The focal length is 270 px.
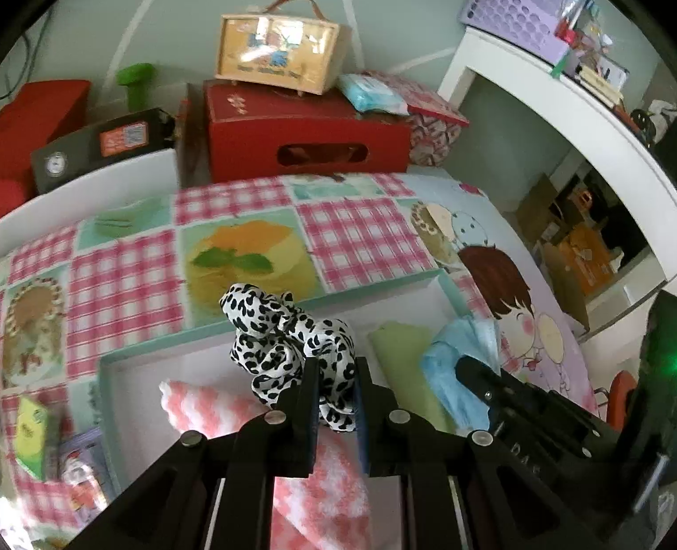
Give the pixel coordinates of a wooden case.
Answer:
(280,49)

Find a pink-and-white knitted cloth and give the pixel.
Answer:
[316,470]

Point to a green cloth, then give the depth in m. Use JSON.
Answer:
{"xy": [400, 368], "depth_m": 0.202}

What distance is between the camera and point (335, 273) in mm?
245

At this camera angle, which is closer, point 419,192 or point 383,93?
point 419,192

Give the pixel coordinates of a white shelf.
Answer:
(577,107)

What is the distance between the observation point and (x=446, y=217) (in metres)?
0.337

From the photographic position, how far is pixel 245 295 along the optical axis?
0.129 metres

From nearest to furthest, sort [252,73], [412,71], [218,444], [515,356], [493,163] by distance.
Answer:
[218,444], [515,356], [252,73], [412,71], [493,163]

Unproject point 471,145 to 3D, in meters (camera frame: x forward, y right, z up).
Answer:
(0.842, 0.492, 0.487)

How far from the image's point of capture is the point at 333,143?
14.85 inches

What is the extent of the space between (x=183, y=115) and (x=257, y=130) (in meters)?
0.128

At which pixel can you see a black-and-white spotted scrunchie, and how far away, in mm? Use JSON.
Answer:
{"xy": [285, 342], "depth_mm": 128}

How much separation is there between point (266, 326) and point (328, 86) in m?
0.435

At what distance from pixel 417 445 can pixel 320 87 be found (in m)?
0.458

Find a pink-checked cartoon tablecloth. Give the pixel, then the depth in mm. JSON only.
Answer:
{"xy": [356, 226], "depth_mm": 282}

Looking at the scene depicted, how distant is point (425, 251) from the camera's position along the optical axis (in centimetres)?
29.3

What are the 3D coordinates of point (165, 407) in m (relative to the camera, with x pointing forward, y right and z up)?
(0.122, -0.102, -0.076)

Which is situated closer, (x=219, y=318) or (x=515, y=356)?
(x=219, y=318)

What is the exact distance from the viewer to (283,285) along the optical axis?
0.223 m

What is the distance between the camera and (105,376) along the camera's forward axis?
12.4 centimetres

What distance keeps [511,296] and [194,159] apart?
19.35 inches

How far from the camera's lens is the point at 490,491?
42 millimetres
